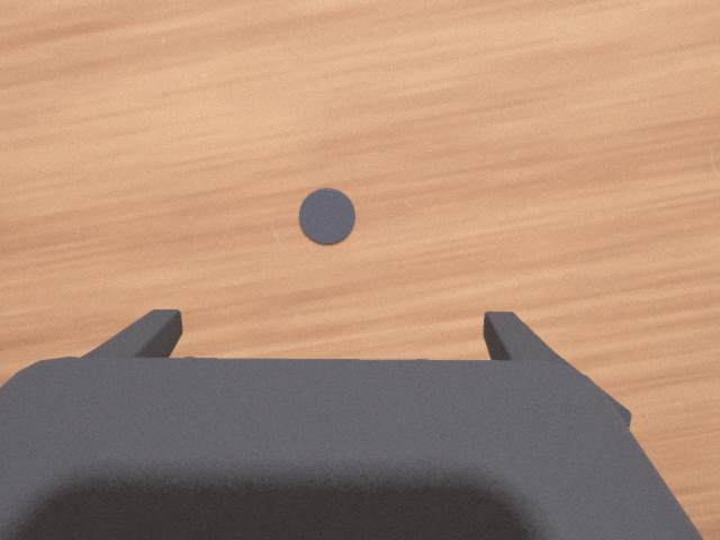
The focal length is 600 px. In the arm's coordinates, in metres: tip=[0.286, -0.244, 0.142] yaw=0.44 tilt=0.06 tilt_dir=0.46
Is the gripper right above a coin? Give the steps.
Coin: pixel (326, 215)
Going straight down, the gripper lands at: (335, 206)
Gap right in the image: about -0.004 m
Gap up in the image: about -0.004 m
Image right, in the arm's axes = (cos(yaw), sin(yaw)) = (cos(0.44), sin(0.44)) = (0.905, 0.426)
Image up, in the arm's axes = (-sin(yaw), cos(yaw)) = (-0.426, 0.905)
Move = gap right * image right + gap up * image up = -0.004 * (0.905, 0.426) + (-0.004) * (-0.426, 0.905) = (-0.002, -0.005) m
New position = tip + move = (0.286, -0.244) + (-0.002, -0.005) = (0.284, -0.249) m
Distance to move = sqrt((-0.002)^2 + (-0.005)^2) = 0.005 m
Lined up (within 0.02 m)? 0.005 < 0.02, so yes
